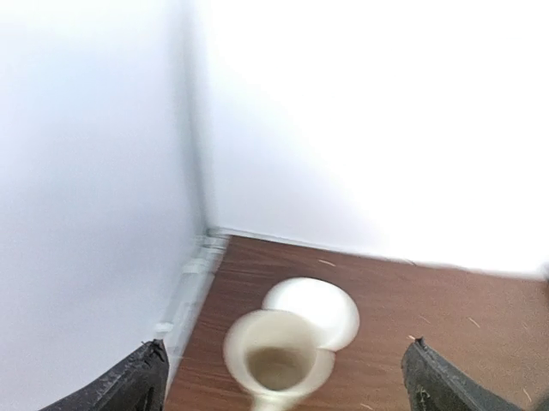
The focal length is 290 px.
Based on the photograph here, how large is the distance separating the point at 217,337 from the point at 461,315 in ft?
1.406

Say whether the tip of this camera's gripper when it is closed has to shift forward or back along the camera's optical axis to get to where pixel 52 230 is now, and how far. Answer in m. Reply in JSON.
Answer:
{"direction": "forward", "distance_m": 0.107}

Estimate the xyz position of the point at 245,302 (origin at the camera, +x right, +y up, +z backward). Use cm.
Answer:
(-6.0, -14.5, -45.2)

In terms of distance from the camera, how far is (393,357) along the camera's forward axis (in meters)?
0.383

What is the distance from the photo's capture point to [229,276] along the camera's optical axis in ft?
1.611

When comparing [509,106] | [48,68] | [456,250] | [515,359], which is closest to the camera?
[48,68]

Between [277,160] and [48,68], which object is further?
[277,160]

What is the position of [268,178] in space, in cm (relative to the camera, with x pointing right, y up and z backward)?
(-2.6, 6.2, -49.9)

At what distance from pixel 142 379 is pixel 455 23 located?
1.496 ft

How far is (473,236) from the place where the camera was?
48.0cm

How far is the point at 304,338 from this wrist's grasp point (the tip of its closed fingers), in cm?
21.1

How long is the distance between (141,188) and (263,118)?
0.211 metres

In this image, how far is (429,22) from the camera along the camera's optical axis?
0.938 feet

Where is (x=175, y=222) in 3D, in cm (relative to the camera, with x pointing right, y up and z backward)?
(-17.6, -1.4, -45.2)

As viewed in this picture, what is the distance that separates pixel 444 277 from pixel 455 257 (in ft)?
0.164

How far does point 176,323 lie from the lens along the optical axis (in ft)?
1.442

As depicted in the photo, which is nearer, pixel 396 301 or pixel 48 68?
pixel 48 68

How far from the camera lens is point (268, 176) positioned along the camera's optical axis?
49.6 centimetres

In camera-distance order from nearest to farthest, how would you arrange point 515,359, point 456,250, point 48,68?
point 48,68 → point 515,359 → point 456,250

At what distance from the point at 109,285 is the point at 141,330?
0.383 ft

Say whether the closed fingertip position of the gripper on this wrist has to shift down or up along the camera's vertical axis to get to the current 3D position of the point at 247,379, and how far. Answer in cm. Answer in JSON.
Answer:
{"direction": "down", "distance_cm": 9.7}

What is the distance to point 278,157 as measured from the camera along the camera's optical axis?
46.8cm

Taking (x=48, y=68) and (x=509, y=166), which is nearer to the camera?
(x=48, y=68)

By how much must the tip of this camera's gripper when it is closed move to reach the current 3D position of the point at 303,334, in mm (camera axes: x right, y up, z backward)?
(21, -75, -193)

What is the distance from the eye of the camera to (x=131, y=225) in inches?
12.98

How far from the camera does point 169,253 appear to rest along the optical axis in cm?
44.5

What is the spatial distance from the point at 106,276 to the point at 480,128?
55.3 centimetres
